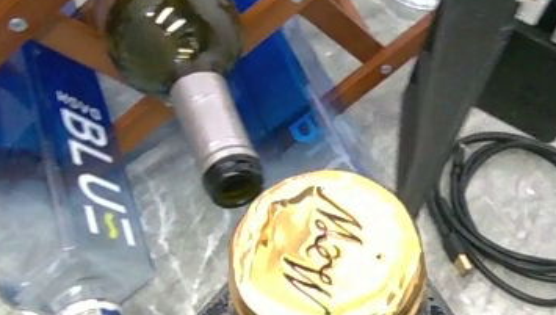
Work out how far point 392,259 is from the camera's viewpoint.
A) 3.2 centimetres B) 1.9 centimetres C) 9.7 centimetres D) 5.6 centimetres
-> C) 9.7 centimetres
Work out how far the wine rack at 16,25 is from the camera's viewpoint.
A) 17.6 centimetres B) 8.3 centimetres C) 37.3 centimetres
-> C) 37.3 centimetres
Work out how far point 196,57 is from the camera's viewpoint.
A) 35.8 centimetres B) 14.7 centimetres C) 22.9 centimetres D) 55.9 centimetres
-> A) 35.8 centimetres
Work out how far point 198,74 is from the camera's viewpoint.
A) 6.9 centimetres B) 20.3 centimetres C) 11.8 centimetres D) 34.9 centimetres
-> D) 34.9 centimetres
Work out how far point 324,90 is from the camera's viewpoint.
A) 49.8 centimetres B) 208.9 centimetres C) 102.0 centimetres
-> A) 49.8 centimetres
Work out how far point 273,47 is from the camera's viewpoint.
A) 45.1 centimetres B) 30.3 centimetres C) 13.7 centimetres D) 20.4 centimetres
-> A) 45.1 centimetres
